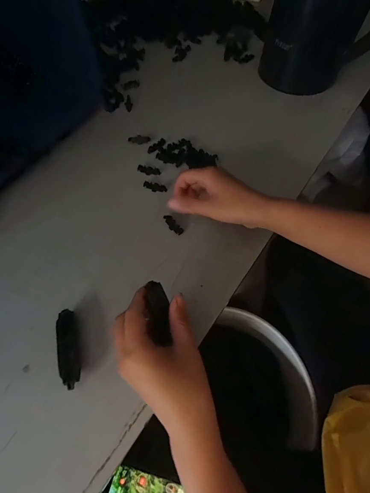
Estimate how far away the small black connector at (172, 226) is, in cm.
38.4
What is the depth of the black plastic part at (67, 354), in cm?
30.1
